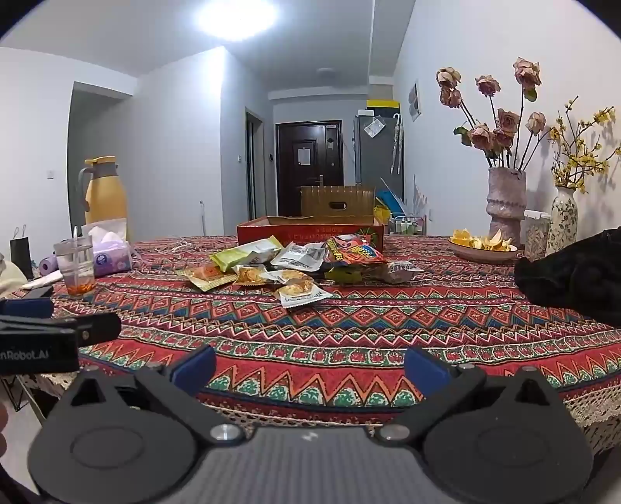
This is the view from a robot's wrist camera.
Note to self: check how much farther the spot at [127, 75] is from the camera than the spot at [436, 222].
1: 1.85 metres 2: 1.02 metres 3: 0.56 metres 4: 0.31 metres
3
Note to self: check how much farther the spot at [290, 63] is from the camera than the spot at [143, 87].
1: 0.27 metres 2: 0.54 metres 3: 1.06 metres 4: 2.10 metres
2
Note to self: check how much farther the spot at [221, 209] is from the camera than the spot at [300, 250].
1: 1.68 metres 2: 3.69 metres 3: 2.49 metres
3
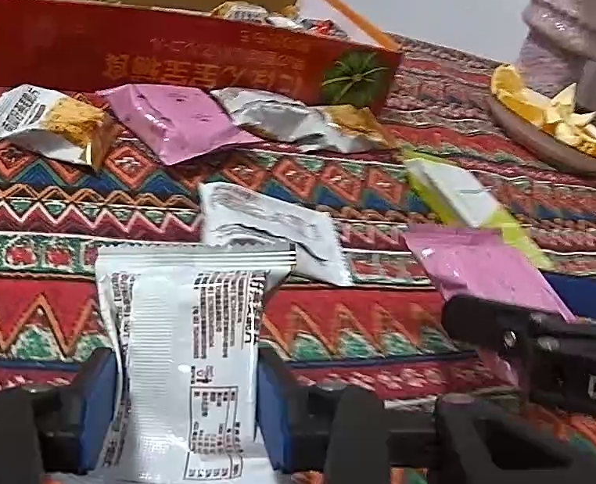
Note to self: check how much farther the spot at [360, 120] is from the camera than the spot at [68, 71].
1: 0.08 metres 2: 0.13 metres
1
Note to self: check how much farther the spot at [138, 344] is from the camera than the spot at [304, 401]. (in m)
0.03 metres
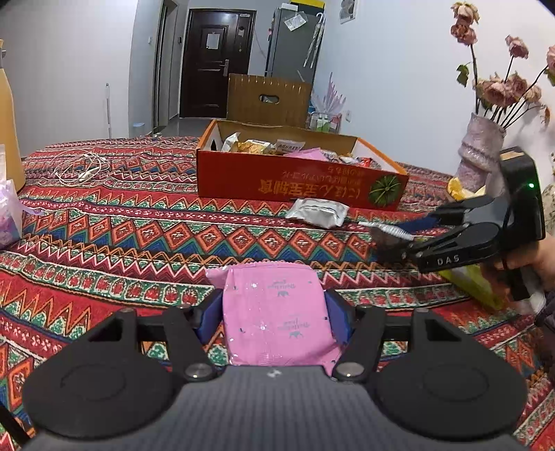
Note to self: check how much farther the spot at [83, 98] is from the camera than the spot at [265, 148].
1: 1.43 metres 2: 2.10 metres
1
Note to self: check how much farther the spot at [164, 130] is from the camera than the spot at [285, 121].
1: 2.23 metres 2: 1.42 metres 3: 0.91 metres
1
